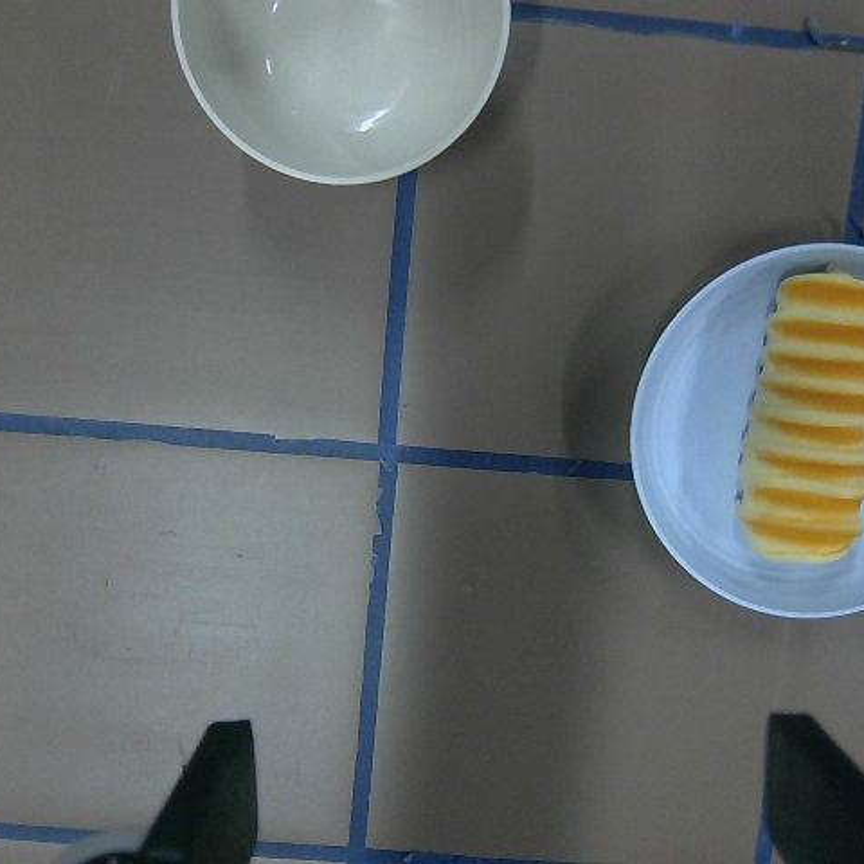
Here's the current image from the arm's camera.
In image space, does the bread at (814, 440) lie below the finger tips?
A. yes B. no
B
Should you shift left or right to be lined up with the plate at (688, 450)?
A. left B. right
B
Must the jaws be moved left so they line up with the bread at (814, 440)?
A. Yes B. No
B
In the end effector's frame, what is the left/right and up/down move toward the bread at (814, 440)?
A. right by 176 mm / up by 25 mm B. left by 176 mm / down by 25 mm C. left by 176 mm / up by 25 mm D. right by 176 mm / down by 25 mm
A
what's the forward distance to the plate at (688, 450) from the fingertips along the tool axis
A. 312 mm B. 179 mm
A
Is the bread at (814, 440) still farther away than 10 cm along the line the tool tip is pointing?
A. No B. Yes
B
